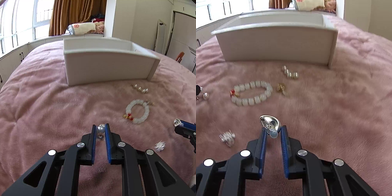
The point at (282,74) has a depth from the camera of 9 inches.
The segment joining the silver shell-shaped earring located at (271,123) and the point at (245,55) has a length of 9 inches.
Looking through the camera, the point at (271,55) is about 11 inches away.
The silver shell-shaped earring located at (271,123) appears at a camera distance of 5 inches.
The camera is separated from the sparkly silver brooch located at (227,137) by 5 inches.
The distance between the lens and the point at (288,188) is 4 inches.
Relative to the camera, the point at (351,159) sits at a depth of 5 inches.
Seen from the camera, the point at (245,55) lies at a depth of 11 inches.
